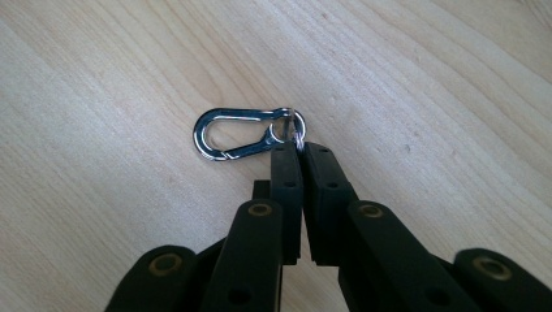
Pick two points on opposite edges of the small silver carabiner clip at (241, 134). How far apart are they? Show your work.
True size ≈ 4.9 cm
Endpoints: (193, 134), (305, 134)
Size in the image = 305 − 193 = 112 px
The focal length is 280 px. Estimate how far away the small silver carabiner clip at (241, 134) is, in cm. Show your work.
Depth = focal length × true size ÷ size in the image = 280 × 4.9 ÷ 112 = 12.2 cm
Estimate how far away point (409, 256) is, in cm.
5.6
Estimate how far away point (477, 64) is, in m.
0.131
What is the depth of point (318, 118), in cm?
12.8
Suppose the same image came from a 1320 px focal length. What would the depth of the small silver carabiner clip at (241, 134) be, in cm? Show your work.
Depth = focal length × true size ÷ size in the image = 1320 × 4.9 ÷ 112 = 57.8 cm
